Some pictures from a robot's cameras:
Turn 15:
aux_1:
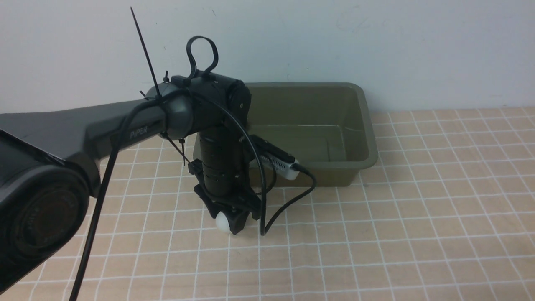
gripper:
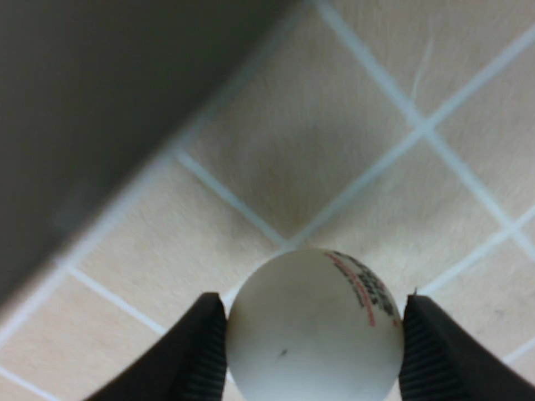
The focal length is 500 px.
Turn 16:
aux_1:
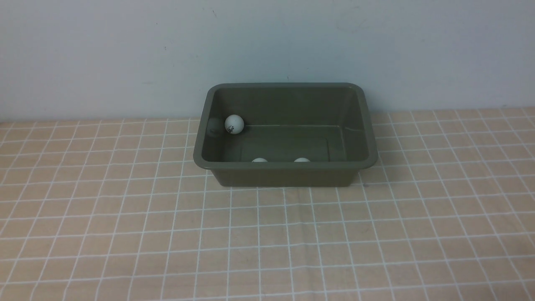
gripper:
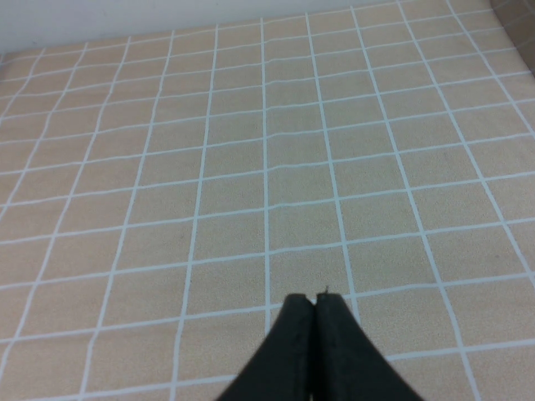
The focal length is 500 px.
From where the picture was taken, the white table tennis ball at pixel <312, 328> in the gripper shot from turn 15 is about 0.097m away.
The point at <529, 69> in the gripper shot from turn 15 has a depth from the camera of 0.112m.
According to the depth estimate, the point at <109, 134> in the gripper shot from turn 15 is 0.124m from the camera.
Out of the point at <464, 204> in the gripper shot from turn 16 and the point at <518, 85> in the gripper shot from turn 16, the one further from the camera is the point at <518, 85> in the gripper shot from turn 16.
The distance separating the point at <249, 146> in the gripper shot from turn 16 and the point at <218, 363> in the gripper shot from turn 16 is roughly 0.177m.
